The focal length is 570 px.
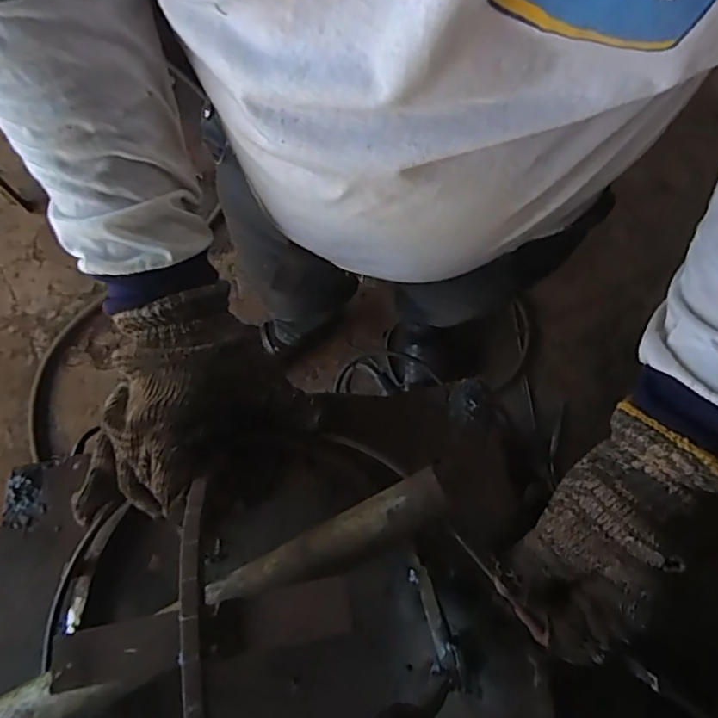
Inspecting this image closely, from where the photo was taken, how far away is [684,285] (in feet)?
1.089

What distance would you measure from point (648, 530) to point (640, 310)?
3.624 ft

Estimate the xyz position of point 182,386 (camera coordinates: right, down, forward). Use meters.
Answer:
(-0.106, 0.016, 0.358)

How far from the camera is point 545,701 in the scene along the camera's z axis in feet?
1.207

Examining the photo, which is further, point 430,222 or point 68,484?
point 68,484

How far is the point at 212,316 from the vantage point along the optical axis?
37.7 centimetres

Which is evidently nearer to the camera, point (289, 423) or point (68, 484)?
point (289, 423)

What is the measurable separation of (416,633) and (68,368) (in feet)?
3.782

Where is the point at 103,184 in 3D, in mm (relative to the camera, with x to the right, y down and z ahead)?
(-142, -98, 329)

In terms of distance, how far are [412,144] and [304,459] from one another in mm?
239

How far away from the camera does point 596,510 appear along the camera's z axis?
0.312 meters

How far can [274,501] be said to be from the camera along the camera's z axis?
1.297 ft

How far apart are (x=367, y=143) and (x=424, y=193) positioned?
0.122ft

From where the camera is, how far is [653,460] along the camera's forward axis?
30.7cm

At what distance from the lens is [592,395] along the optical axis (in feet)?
4.014

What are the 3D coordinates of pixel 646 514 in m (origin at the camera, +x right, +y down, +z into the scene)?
(0.156, 0.084, 0.304)

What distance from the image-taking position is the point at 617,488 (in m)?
0.312

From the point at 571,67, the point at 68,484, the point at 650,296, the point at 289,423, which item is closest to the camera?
the point at 571,67

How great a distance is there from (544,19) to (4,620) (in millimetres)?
476

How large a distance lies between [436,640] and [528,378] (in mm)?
949

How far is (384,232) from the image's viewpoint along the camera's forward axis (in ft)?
1.003

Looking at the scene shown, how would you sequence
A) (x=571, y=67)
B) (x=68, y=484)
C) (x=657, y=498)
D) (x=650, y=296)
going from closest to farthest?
(x=571, y=67), (x=657, y=498), (x=68, y=484), (x=650, y=296)

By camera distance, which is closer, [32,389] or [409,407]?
[409,407]
